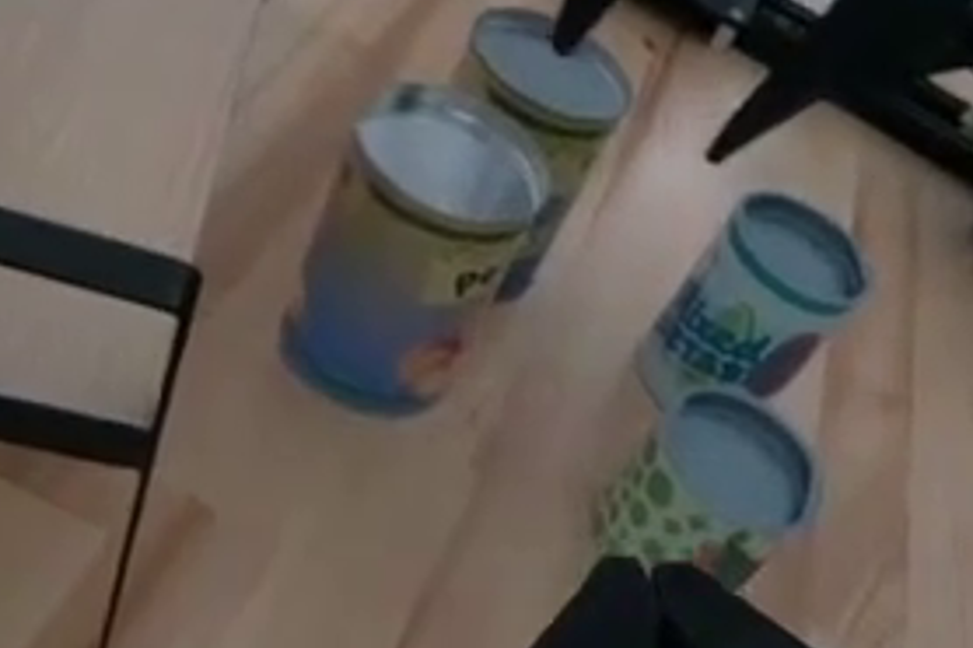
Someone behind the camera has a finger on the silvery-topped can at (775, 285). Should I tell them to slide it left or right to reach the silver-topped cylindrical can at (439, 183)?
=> left
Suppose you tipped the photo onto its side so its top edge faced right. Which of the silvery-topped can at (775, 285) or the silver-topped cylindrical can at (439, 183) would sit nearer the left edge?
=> the silvery-topped can
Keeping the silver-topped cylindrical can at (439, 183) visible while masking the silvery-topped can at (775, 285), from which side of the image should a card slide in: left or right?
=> right
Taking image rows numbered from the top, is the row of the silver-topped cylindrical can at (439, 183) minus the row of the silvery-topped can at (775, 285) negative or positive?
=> negative
